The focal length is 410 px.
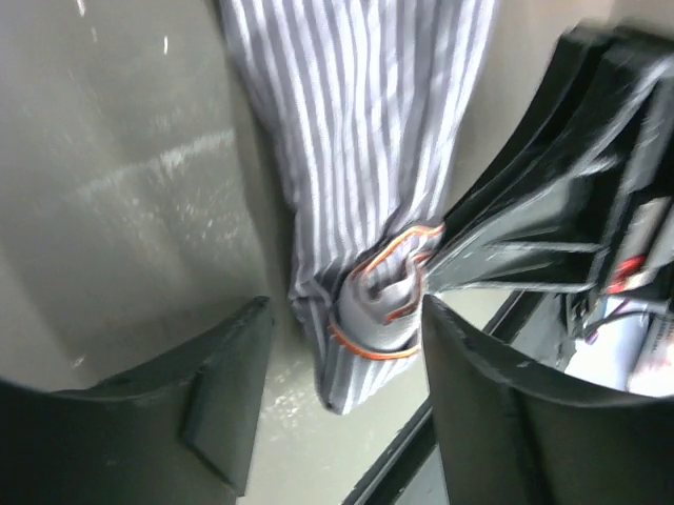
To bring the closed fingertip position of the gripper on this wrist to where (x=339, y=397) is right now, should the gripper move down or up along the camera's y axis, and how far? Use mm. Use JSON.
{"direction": "down", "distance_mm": 35}

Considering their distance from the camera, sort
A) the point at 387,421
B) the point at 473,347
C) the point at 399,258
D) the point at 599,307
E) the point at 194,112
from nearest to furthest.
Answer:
the point at 473,347 < the point at 194,112 < the point at 399,258 < the point at 387,421 < the point at 599,307

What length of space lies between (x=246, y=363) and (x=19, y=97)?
8.4cm

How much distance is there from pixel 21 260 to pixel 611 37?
20.3 centimetres

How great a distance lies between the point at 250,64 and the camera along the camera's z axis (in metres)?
0.13

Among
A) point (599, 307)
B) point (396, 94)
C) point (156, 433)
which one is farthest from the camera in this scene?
point (599, 307)

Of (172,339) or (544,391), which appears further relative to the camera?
(172,339)

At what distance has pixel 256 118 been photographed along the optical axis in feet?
0.46

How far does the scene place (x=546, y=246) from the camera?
0.18 meters

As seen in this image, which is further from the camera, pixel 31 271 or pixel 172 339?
pixel 172 339

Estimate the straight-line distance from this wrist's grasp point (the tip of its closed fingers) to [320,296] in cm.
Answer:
1.2

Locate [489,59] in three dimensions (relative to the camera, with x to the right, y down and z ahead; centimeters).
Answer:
(8.6, -11.3, 23.8)

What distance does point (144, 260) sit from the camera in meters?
0.12

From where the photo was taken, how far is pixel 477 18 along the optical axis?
0.441 feet

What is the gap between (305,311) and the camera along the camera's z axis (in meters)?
0.16

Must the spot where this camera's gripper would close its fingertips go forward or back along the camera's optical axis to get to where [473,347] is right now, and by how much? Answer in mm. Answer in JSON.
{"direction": "back", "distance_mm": 54}

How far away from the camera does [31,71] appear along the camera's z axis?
0.10 metres

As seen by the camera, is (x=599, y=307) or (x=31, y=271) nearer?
(x=31, y=271)

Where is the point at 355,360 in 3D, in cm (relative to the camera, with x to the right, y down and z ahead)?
(0.5, 3.9, 15.0)

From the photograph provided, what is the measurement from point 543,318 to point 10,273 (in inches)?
14.72

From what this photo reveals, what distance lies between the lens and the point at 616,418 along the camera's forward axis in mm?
44

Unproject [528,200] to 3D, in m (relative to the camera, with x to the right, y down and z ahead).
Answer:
(0.076, -0.022, 0.168)

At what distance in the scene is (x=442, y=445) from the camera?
0.11 metres

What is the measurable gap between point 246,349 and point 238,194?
2.15 inches

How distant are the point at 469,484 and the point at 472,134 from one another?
0.20 metres

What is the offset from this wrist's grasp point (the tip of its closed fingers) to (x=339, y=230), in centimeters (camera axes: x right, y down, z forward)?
(-0.2, -2.7, 0.3)
